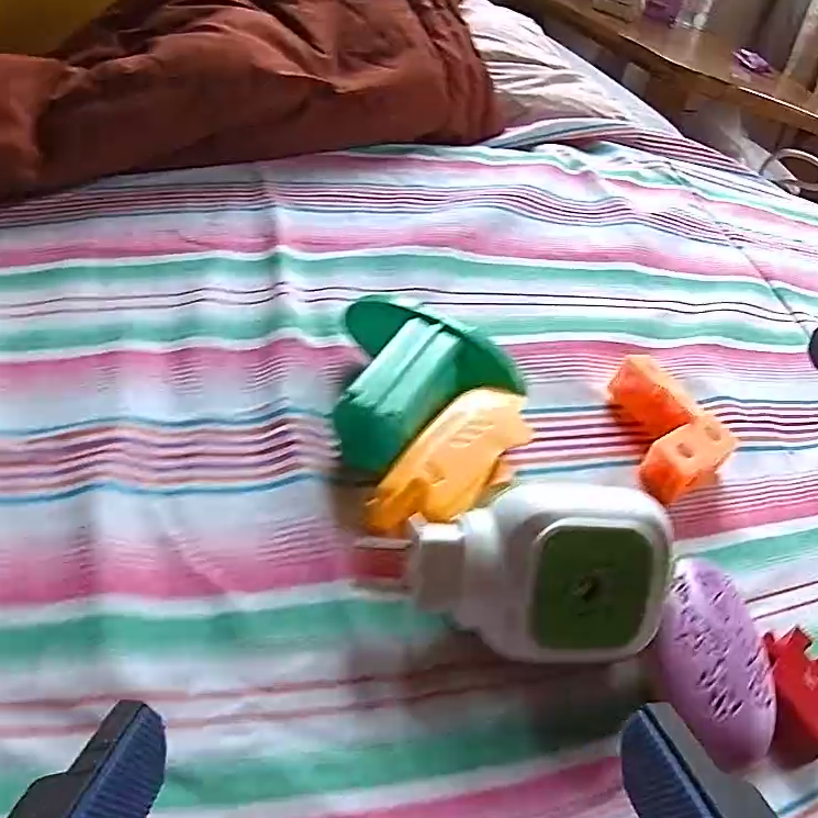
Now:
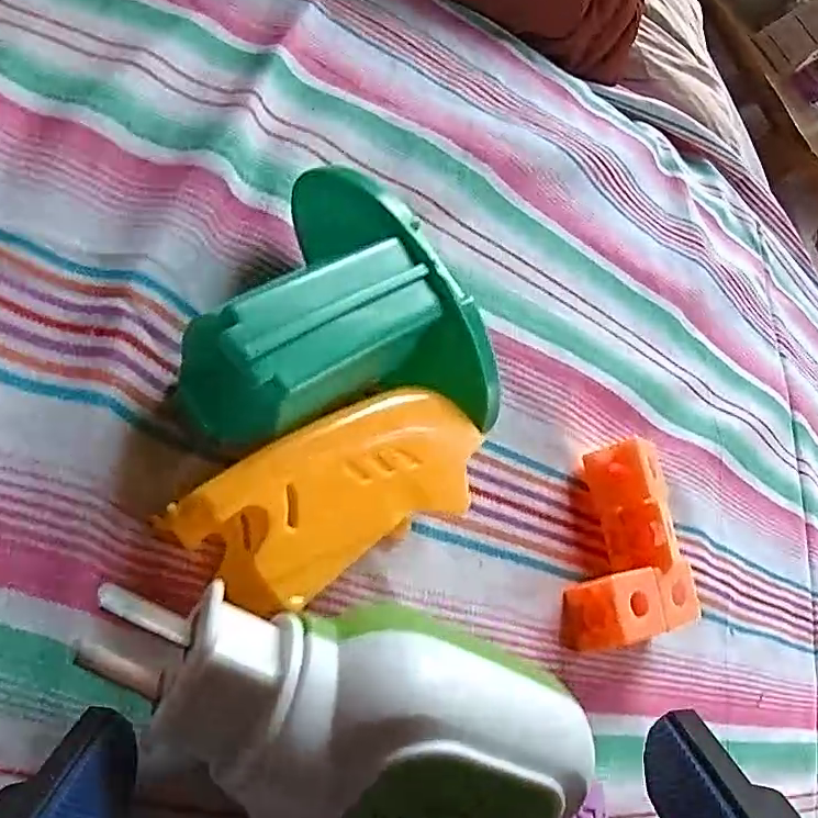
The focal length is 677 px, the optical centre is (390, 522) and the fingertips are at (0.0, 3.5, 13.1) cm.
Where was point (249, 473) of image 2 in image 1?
[402, 467]
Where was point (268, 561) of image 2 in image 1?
[434, 503]
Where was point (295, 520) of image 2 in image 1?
[439, 477]
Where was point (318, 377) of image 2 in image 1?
[413, 405]
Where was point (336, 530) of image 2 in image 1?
[463, 475]
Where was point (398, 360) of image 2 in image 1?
[450, 381]
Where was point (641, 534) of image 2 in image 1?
[666, 411]
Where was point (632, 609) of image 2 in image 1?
[682, 456]
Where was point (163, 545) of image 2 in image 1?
[375, 537]
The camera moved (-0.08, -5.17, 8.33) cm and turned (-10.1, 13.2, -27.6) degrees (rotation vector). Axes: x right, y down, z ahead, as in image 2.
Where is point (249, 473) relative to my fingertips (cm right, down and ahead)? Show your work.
Match in image 1: (402, 467)
Lens distortion: small
With the camera's turn undone = (402, 467) rotated by (10.1, -13.2, 27.6) degrees = (303, 320)
Shift in y = 320 - 473 = -153 px
Pixels from centre = 320 - 522 = -202 px
Depth = (focal length * move down - pixels from centre * move ahead) / shift = (677 * (-5.17) - (-202) * 8.33) / (-153) = (-3500.09 - (-1682.66)) / (-153) = -1817.43 / (-153) = 11.9 cm
Right of the camera = (x - centre x) * depth / focal length = (249 - 390) * 11.9 / 677 = -2.5 cm
Down from the camera = (y - centre y) * depth / focal length = (473 - 522) * 11.9 / 677 = -0.9 cm
Offset = (right, down, depth) - fingertips = (-2.5, -0.9, 11.9) - (0.0, 3.5, 13.1) = (-2.5, -4.4, -1.2) cm
Between the fingers? no
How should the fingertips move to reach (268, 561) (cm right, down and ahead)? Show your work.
Match in image 1: (434, 503)
Lens distortion: small
With the camera's turn undone = (434, 503) rotated by (10.1, -13.2, 27.6) degrees = (315, 371)
Shift in y = 371 - 561 = -190 px
Pixels from centre = 371 - 522 = -151 px
Depth = (focal length * move down - pixels from centre * move ahead) / shift = (677 * (-5.17) - (-151) * 8.33) / (-190) = (-3500.09 - (-1257.83)) / (-190) = -2242.26 / (-190) = 11.8 cm
Right of the camera = (x - centre x) * depth / focal length = (268 - 390) * 11.8 / 677 = -2.1 cm
Down from the camera = (y - centre y) * depth / focal length = (561 - 522) * 11.8 / 677 = 0.7 cm
Offset = (right, down, depth) - fingertips = (-2.1, 0.7, 11.8) - (0.0, 3.5, 13.1) = (-2.1, -2.8, -1.3) cm
Between the fingers? no
